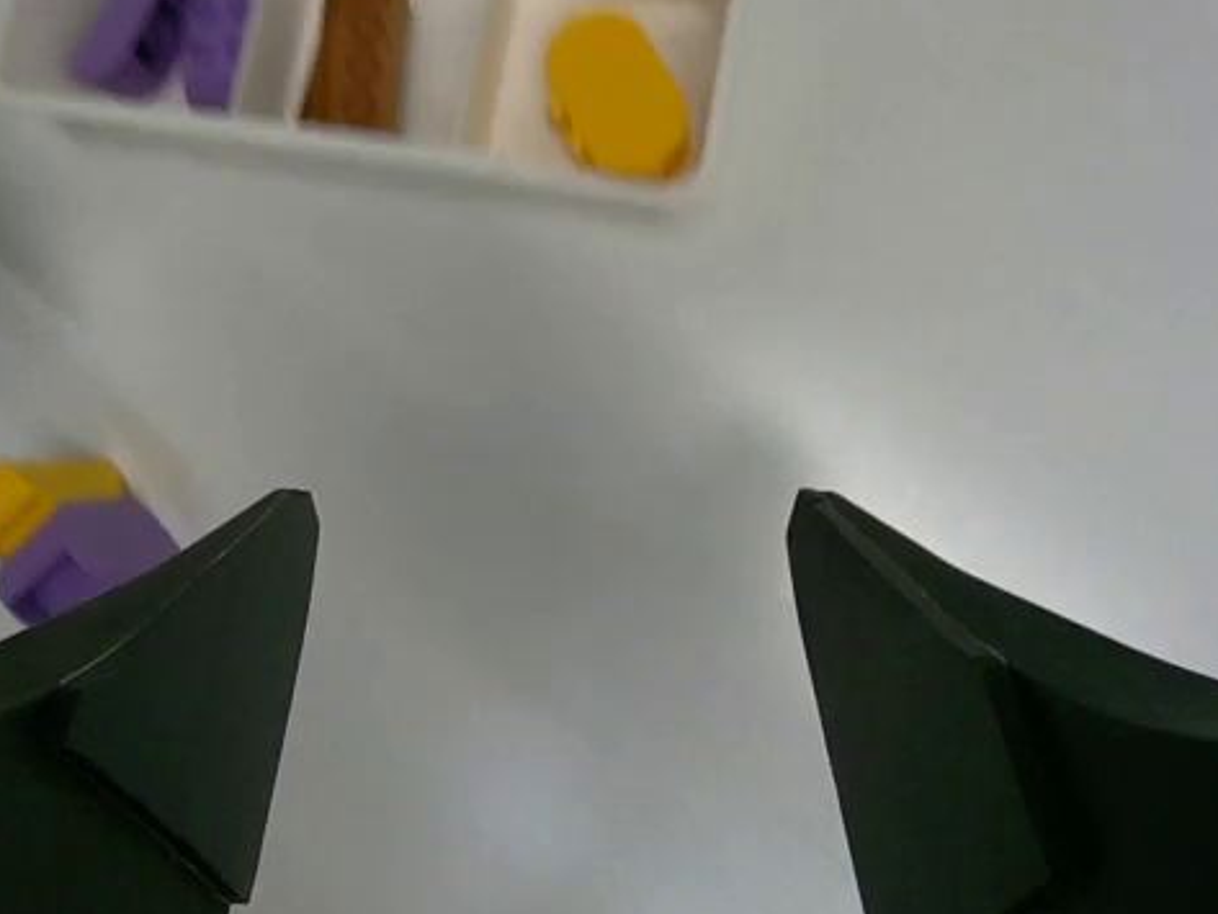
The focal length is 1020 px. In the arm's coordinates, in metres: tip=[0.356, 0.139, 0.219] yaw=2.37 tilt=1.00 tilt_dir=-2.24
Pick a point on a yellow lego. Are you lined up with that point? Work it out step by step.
Yellow lego: pixel (3, 511)
Spot straight below the gripper: (656, 507)
Gap right in the picture ≈ -0.221 m
Gap up in the picture ≈ -0.001 m
Picture right, in the arm's axes = (cos(yaw), sin(yaw)) = (cos(2.37), sin(2.37)) = (-0.717, 0.697)
Picture up, in the arm's axes = (-sin(yaw), cos(yaw)) = (-0.697, -0.717)
Move = gap right × picture right + gap up × picture up = -0.221 × (-0.717, 0.697) + (-0.001) × (-0.697, -0.717) = (0.159, -0.153) m
Target = tip + move = (0.356, 0.139) + (0.159, -0.153) = (0.515, -0.014) m
Length of the move = √(0.159² + (-0.153)²) = 0.221 m
Lined up (within 0.02 m)? 0.221 ≥ 0.02, so no
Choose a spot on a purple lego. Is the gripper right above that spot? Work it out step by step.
Purple lego: pixel (96, 544)
Spot straight below the gripper: (656, 507)
Gap right in the picture ≈ -0.194 m
Gap up in the picture ≈ -0.013 m
Picture right, in the arm's axes = (cos(yaw), sin(yaw)) = (cos(2.37), sin(2.37)) = (-0.717, 0.697)
Picture up, in the arm's axes = (-sin(yaw), cos(yaw)) = (-0.697, -0.717)
Move = gap right × picture right + gap up × picture up = -0.194 × (-0.717, 0.697) + (-0.013) × (-0.697, -0.717) = (0.148, -0.126) m
Target = tip + move = (0.356, 0.139) + (0.148, -0.126) = (0.504, 0.013) m
Length of the move = √(0.148² + (-0.126)²) = 0.194 m
Lined up (within 0.02 m)? 0.194 ≥ 0.02, so no
